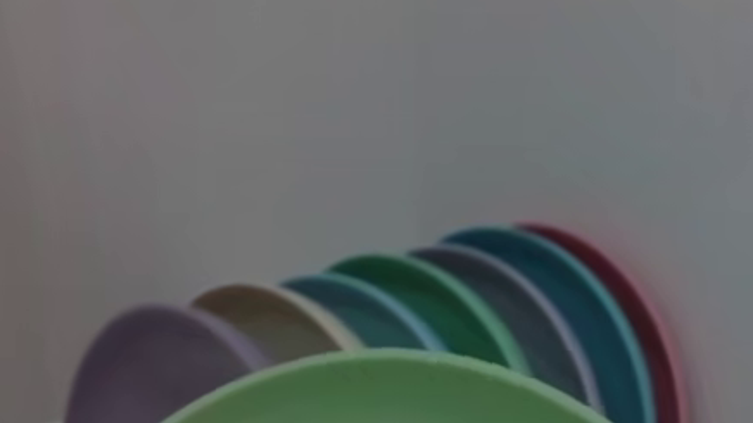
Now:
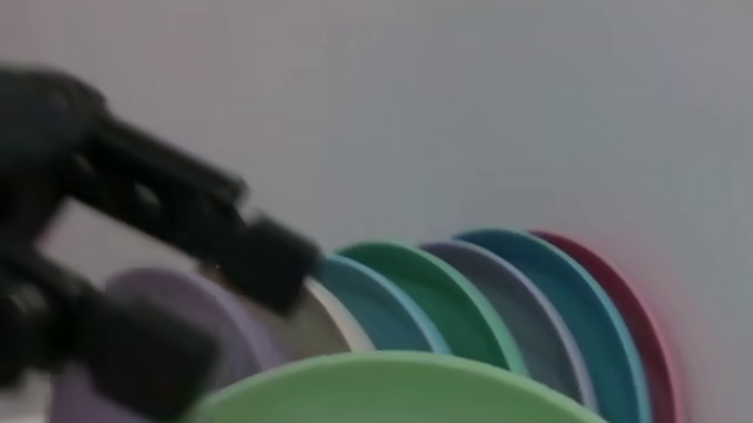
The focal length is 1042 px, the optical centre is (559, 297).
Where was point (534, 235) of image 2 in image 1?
[530, 232]
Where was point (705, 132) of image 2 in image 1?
[686, 121]
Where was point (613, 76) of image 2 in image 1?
[591, 69]
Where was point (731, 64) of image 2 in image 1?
[707, 54]
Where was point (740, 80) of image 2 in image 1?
[717, 69]
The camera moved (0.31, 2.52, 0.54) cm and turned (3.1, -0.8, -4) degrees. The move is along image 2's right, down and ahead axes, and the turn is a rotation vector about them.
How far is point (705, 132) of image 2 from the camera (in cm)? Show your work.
In image 1: (686, 121)
Lens distortion: small
With the camera's turn undone = (686, 121) rotated by (-3.1, 0.8, 4) degrees = (710, 188)
Disparity in y = 188 - 132 = 56 px
Pixels from centre = 188 - 297 = -109 px
Depth = (focal length · move down - pixels from centre · move ahead) / disparity = (1042 · 2.52 - (-109) · 0.54) / 56 = (2625.84 - (-58.86)) / 56 = 2684.7 / 56 = 47.9 cm
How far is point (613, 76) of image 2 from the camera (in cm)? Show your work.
In image 1: (591, 69)
Lens distortion: small
With the camera's turn undone = (591, 69) rotated by (-3.1, 0.8, 4) degrees = (619, 131)
Disparity in y = 131 - 76 = 55 px
Pixels from centre = 131 - 297 = -166 px
Depth = (focal length · move down - pixels from centre · move ahead) / disparity = (1042 · 2.52 - (-166) · 0.54) / 55 = (2625.84 - (-89.64)) / 55 = 2715.48 / 55 = 49.4 cm
